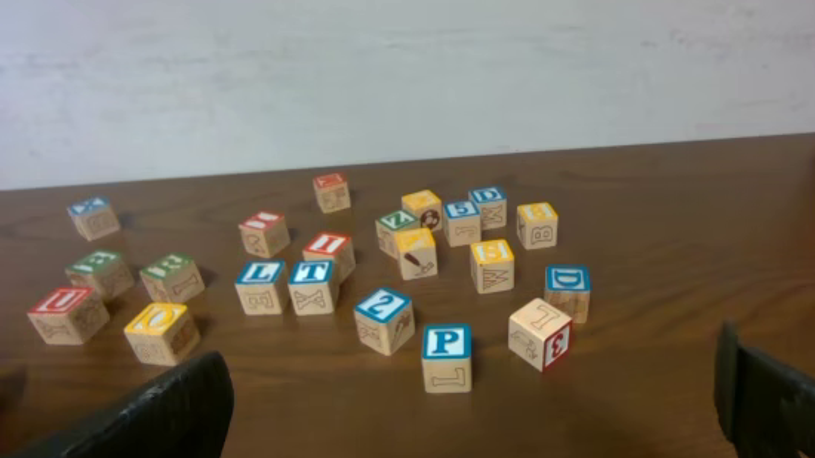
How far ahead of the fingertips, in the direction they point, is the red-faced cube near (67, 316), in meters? Roughly 0.205 metres
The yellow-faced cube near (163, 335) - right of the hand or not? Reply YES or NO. NO
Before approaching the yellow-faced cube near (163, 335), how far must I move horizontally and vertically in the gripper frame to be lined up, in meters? Left by 0.202 metres / down by 0.128 metres
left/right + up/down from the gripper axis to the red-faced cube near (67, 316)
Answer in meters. Left by 0.286 metres / down by 0.131 metres
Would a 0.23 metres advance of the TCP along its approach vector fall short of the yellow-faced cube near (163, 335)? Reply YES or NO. NO
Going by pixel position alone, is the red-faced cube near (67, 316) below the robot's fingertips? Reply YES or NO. NO
